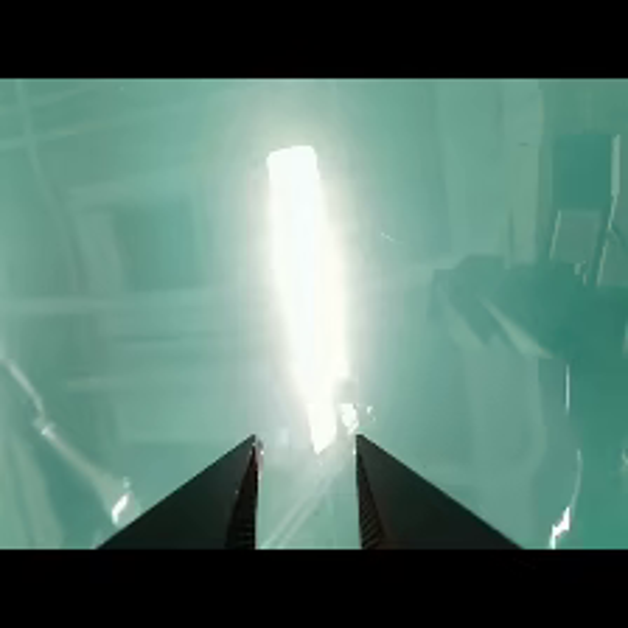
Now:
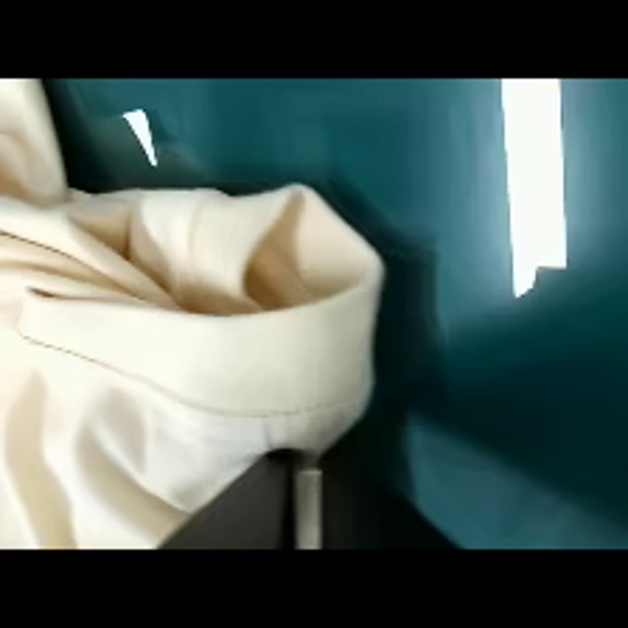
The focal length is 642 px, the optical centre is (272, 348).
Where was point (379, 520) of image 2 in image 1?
on the gripper
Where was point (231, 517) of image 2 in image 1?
on the gripper
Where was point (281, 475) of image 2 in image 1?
on the gripper
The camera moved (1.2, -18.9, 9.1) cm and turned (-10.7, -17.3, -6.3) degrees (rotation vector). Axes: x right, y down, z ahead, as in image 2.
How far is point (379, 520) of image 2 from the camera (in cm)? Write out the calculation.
In image 1: it moves with the camera, so can't triangulate
Depth by eye ≈ 11.4 cm
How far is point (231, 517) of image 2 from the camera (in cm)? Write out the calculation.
In image 1: it moves with the camera, so can't triangulate
Depth by eye ≈ 11.7 cm
